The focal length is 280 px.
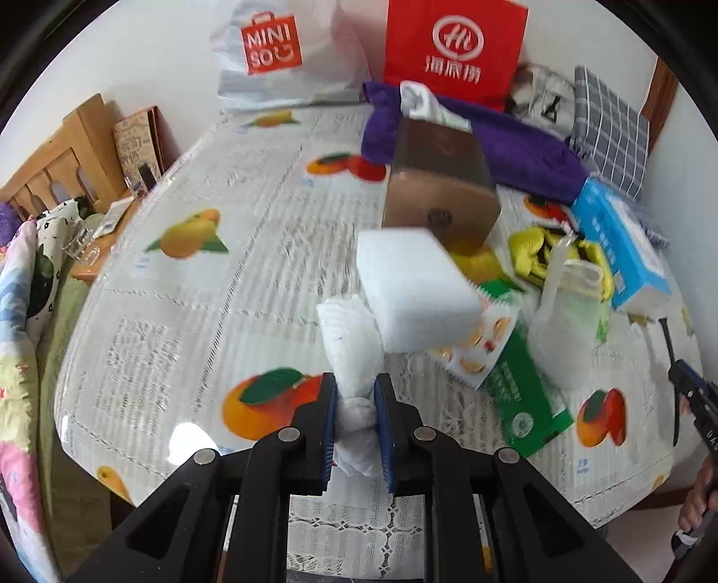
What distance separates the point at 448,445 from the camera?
0.070m

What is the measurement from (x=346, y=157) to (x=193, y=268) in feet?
0.647

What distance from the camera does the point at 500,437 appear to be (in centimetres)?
14.4

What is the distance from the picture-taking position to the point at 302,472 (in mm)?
65

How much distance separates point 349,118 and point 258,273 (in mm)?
295

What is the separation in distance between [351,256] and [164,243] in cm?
17.2

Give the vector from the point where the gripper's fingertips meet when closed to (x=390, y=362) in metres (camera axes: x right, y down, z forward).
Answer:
(0.022, -0.004, 0.035)

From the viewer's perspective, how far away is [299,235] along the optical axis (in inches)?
8.32

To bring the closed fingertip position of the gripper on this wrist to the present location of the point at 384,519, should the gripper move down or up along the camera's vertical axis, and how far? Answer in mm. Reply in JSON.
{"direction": "down", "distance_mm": 80}

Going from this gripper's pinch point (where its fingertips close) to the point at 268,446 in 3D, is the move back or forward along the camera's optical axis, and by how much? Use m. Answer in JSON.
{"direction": "back", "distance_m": 0.061}

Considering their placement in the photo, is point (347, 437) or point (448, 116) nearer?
point (347, 437)

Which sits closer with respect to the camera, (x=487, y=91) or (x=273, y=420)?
(x=273, y=420)

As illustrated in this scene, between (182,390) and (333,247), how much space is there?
0.149 meters

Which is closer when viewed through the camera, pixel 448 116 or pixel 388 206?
pixel 388 206

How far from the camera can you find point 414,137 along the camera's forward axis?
0.190 meters

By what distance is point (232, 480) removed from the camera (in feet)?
0.204

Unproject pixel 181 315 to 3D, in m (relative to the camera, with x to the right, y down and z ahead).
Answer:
(-0.125, 0.002, 0.172)

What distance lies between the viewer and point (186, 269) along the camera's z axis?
191mm

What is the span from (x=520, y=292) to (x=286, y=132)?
13.14 inches

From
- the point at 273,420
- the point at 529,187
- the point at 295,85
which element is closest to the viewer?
the point at 273,420

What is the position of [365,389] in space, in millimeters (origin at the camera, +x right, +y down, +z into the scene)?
(4, 32, 112)

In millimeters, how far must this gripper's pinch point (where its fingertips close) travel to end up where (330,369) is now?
34

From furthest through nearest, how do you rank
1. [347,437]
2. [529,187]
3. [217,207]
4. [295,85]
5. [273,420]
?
[295,85], [529,187], [217,207], [273,420], [347,437]

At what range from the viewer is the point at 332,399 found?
0.330ft

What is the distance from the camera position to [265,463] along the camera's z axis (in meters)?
0.062

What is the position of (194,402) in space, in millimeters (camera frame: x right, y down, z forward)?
(-99, 56, 145)

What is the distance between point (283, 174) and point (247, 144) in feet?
0.339
